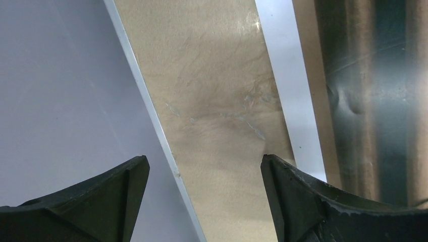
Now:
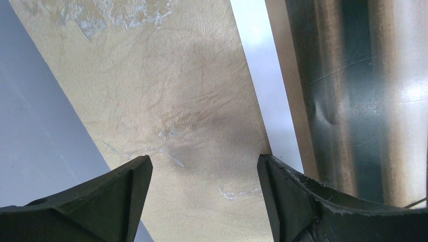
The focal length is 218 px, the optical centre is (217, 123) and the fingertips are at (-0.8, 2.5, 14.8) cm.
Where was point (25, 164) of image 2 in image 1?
[69, 117]
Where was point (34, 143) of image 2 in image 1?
[78, 93]
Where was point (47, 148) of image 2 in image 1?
[91, 101]
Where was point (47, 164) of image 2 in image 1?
[91, 119]
